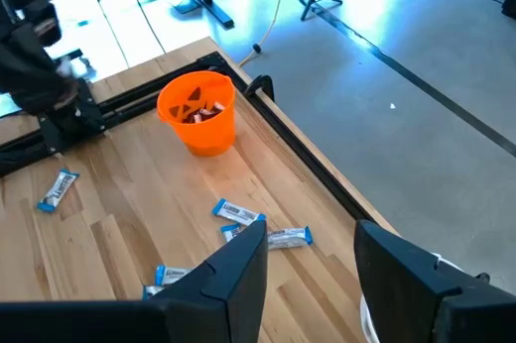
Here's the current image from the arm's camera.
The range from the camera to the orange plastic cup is 67.4 cm.
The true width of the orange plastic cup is 14.1 cm.
